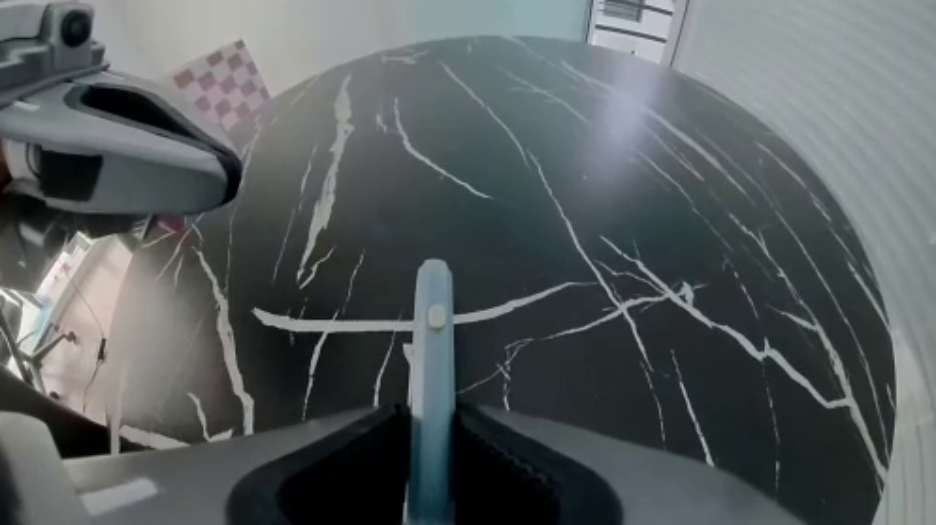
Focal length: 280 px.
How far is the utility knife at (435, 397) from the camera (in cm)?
10.7
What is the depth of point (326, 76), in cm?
40.6
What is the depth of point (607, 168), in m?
0.195
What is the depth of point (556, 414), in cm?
10.7
